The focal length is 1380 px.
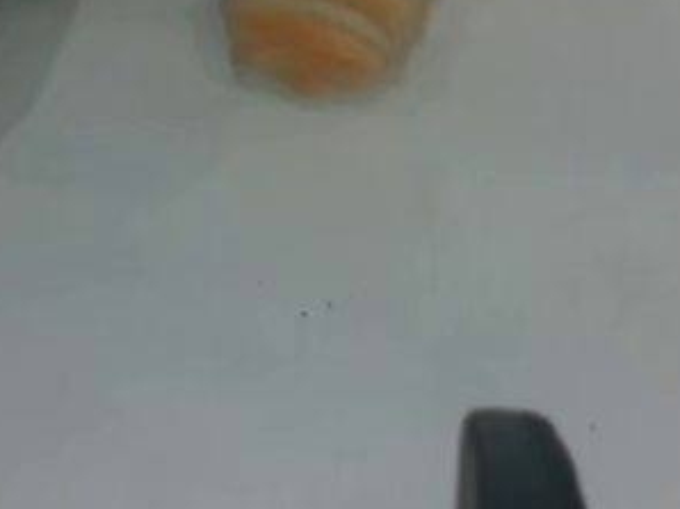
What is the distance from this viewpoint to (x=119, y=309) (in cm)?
43.8

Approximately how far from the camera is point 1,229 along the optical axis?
1.456 feet

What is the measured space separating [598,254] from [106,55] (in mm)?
174

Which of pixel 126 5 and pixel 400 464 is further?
pixel 126 5

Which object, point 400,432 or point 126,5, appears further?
point 126,5

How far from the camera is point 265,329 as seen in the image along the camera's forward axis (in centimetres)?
43.8

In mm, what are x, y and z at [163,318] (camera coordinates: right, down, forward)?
(-56, 20, 438)

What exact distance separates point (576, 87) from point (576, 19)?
25mm

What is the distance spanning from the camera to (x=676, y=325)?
17.41 inches

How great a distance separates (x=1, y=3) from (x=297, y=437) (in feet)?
0.587

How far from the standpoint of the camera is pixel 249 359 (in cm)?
43.5

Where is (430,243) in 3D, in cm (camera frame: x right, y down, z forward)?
(2.9, -0.4, 44.7)

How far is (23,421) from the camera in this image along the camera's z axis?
42.8cm

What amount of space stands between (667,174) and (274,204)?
126mm

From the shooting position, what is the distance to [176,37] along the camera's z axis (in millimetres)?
463

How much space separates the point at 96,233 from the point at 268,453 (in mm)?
89

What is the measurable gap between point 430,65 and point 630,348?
111 mm

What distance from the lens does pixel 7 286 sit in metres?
0.439

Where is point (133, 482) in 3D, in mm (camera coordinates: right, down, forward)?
(-63, 69, 424)

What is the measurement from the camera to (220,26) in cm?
46.5
